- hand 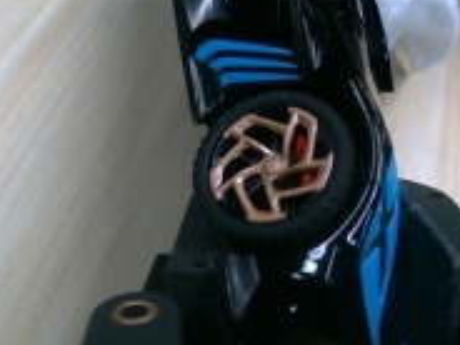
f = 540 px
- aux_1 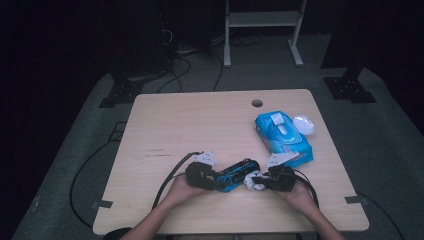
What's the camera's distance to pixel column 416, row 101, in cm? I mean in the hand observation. 17.0 cm.
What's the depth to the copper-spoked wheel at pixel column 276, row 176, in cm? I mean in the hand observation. 8.2 cm.
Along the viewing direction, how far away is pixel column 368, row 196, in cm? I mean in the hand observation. 7.9 cm.
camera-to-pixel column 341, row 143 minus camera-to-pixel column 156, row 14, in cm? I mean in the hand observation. -8.7 cm.
